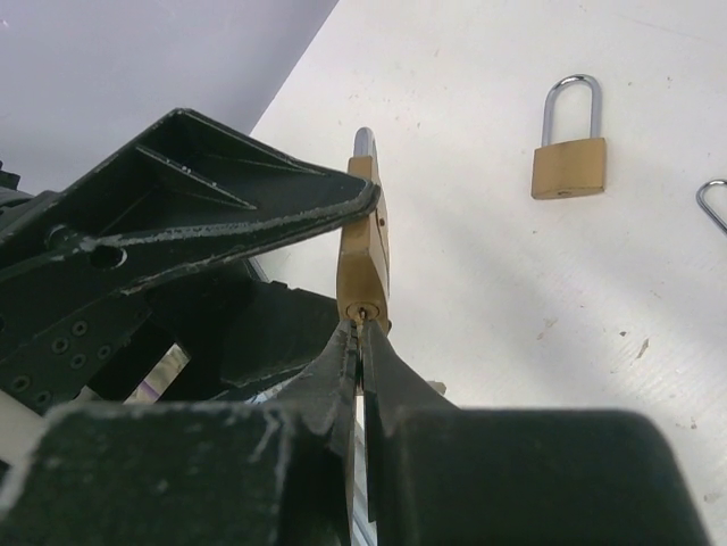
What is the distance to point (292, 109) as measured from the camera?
65.8cm

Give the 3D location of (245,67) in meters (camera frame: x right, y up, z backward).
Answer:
(-0.197, 0.344, -0.726)

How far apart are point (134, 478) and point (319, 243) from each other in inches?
20.66

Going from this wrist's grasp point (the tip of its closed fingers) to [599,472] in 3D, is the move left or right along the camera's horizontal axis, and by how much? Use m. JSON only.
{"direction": "right", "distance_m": 0.018}

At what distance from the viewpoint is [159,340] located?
0.630ft

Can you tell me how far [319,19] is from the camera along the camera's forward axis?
0.741m

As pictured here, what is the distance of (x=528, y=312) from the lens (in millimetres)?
375

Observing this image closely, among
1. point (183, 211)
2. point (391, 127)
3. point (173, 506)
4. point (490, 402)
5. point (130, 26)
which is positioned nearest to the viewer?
point (173, 506)

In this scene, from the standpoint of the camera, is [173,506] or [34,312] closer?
[173,506]

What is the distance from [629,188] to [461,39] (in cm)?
26.3

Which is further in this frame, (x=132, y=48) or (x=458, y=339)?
(x=132, y=48)

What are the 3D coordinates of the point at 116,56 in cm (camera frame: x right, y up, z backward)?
(-35.4, 31.2, -62.2)

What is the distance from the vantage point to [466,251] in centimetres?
42.5

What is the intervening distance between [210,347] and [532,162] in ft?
1.094

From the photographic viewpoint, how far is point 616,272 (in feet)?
1.117

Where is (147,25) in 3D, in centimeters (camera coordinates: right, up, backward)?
(-30.9, 35.4, -61.9)

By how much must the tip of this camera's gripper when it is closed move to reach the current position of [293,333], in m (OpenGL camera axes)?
(-0.030, -0.008, -0.047)

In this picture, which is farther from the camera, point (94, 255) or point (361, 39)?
point (361, 39)

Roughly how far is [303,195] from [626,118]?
13.41 inches

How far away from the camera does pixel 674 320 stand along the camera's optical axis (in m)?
0.311

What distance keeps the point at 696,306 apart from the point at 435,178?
25.8cm

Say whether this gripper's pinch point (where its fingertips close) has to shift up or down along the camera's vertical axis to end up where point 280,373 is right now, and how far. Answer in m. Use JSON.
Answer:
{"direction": "down", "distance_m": 0.023}

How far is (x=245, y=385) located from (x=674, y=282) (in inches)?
12.03

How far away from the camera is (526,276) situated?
1.257 ft

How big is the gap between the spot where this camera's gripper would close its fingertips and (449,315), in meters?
0.283

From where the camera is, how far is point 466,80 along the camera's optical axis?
1.554 feet

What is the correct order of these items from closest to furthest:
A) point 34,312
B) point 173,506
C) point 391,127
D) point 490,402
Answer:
1. point 173,506
2. point 34,312
3. point 490,402
4. point 391,127
